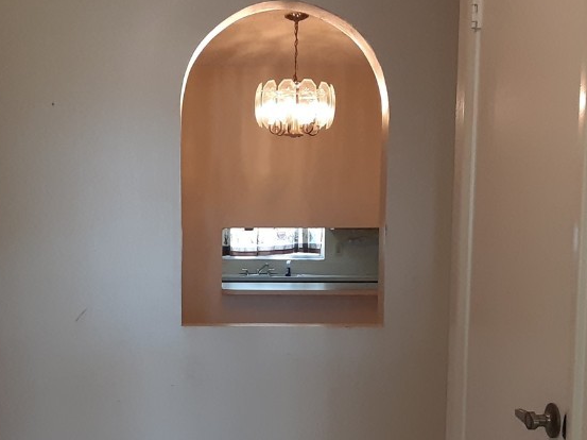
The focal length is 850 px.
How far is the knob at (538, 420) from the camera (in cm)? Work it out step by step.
Endpoints: (515, 416), (562, 416)
True span ≈ 9.1 cm
Span in the image = 562 − 515 = 47 px
Depth = focal length × true span ÷ span in the image = 850 × 9.1 ÷ 47 = 164.6 cm
